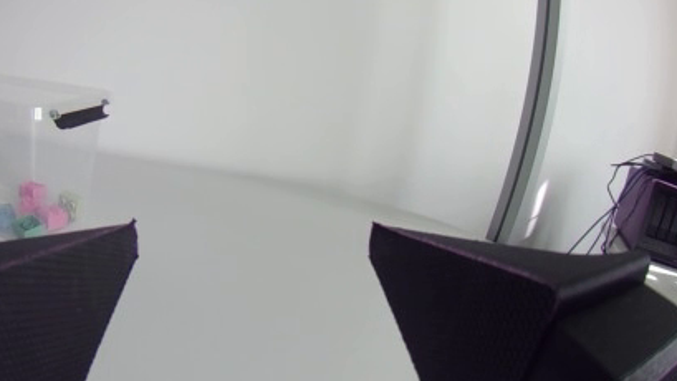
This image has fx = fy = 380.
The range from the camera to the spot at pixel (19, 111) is 0.259m.
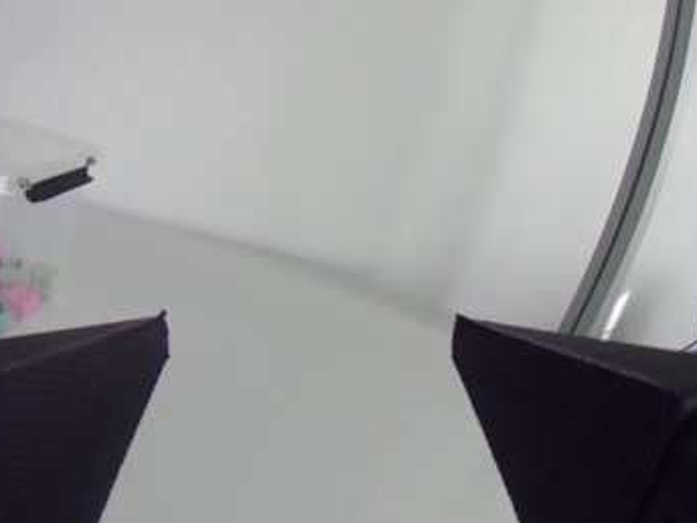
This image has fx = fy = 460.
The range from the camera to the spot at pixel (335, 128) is 0.739m.
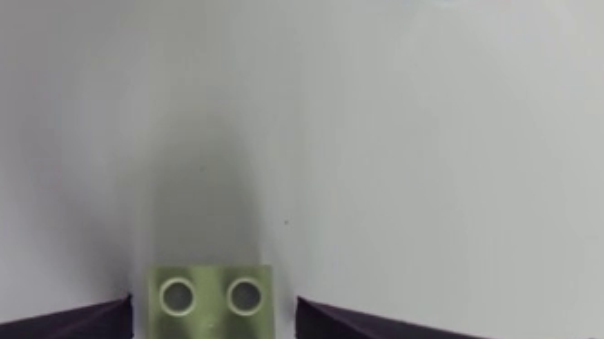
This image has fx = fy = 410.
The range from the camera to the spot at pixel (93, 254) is 0.107m.
